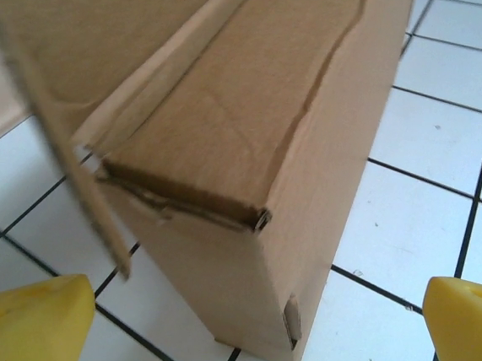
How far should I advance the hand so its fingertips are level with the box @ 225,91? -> Roughly 2.2 centimeters
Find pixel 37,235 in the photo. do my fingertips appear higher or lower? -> Lower
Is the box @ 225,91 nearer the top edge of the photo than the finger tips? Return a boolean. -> True
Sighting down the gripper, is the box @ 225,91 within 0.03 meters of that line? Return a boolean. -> False
